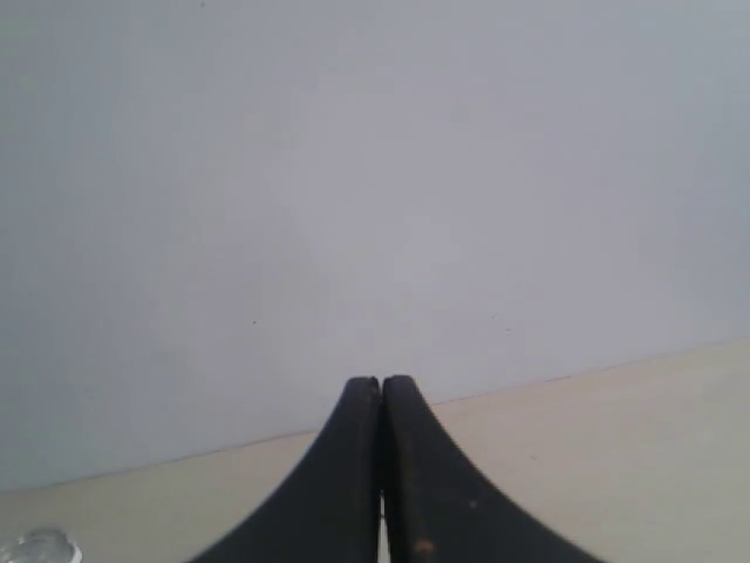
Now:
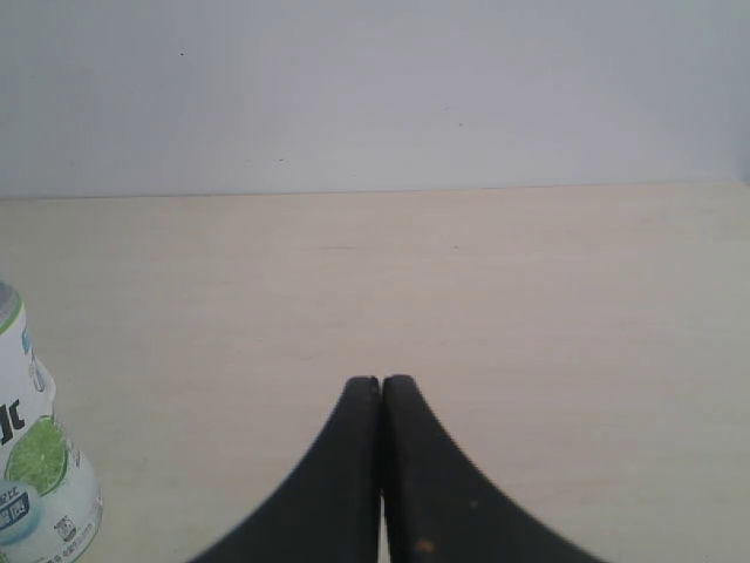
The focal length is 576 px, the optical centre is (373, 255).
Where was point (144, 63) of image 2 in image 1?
[225, 338]
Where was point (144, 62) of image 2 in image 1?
[225, 337]
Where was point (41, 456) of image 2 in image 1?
out of view
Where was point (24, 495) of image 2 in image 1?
out of view
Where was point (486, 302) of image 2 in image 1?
[578, 521]
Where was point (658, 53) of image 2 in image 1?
[674, 234]
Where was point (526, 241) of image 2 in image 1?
[603, 437]
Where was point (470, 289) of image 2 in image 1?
[558, 507]
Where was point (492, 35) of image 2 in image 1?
[517, 252]
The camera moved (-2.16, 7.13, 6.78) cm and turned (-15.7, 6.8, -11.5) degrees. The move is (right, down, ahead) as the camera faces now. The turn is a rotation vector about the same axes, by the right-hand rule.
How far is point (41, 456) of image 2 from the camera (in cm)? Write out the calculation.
Same point in image 1: out of view, so can't triangulate
Depth by eye ≈ 27.8 cm
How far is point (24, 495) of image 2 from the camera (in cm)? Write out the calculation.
Same point in image 1: out of view, so can't triangulate
Depth by eye ≈ 27.5 cm
